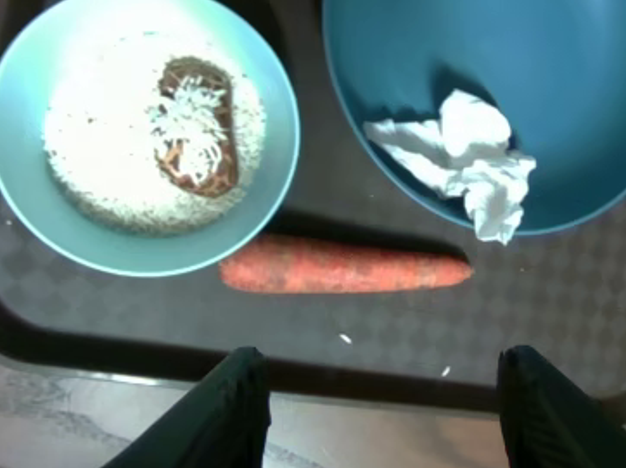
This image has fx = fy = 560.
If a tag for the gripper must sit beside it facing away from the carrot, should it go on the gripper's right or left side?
right
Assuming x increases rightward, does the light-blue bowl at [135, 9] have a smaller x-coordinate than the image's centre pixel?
yes
